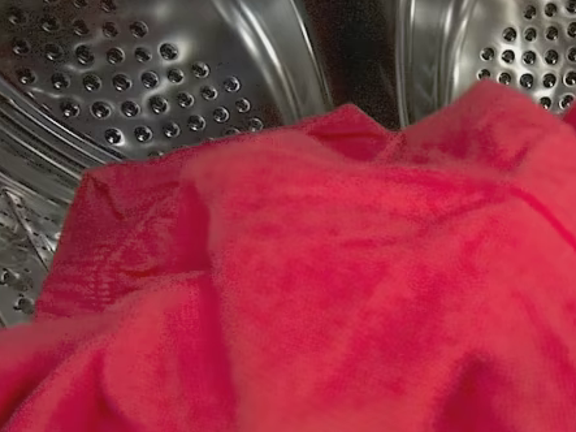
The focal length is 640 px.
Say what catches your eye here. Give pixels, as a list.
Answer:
- perforated steel drum (48, 31)

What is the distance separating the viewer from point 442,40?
0.390m

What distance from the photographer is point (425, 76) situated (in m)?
0.396

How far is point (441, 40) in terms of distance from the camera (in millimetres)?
390

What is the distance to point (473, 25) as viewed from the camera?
389mm

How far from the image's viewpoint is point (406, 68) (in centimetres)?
39.2

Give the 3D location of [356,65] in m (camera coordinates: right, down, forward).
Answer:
(0.041, -0.093, 0.398)

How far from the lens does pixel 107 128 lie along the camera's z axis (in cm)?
45.1

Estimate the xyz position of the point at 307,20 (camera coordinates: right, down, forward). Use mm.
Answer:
(11, -117, 393)

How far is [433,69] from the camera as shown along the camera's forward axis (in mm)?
397

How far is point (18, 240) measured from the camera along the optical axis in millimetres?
391
